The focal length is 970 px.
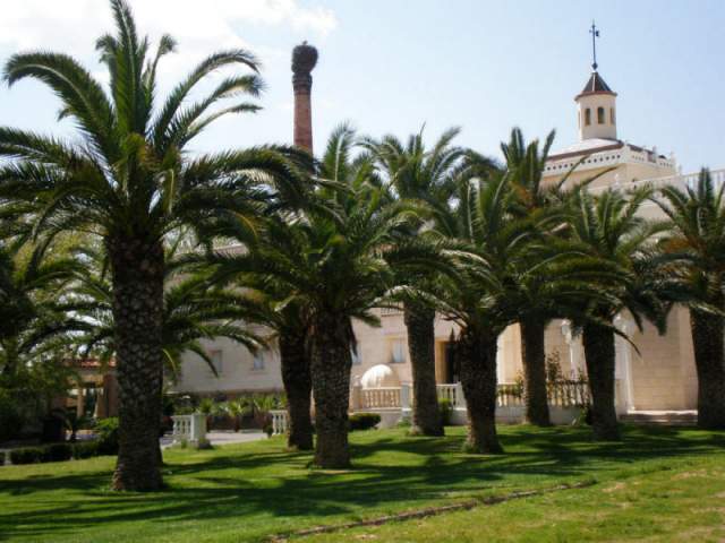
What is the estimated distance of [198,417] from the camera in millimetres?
29297

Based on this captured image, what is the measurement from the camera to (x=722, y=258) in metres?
25.6

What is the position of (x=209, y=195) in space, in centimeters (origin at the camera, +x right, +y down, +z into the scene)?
(-265, -132, 1670)

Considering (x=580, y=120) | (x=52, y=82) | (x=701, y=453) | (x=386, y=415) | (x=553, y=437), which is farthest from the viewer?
(x=580, y=120)

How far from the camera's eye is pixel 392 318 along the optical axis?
1752 inches

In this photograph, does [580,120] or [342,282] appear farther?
[580,120]

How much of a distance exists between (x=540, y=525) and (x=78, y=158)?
9831mm

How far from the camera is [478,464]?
19062 mm

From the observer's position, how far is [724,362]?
26625mm

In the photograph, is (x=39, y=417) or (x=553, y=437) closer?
(x=553, y=437)

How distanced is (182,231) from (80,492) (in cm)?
609

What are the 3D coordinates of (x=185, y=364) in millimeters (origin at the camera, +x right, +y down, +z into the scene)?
(-9434, 4973, 51562)

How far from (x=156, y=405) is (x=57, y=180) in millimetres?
4633

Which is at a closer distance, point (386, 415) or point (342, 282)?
point (342, 282)

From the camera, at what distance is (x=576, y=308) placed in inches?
925

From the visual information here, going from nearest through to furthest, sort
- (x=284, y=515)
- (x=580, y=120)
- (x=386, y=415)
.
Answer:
(x=284, y=515)
(x=386, y=415)
(x=580, y=120)

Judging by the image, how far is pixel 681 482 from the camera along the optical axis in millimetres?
14656

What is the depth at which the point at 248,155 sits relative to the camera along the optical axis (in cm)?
1678

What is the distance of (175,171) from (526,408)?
1606cm

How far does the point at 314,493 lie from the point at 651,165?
30494 millimetres

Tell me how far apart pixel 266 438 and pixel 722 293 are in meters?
15.1

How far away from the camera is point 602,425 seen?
78.1 ft

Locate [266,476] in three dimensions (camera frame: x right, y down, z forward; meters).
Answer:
(-1.83, 3.94, 18.56)
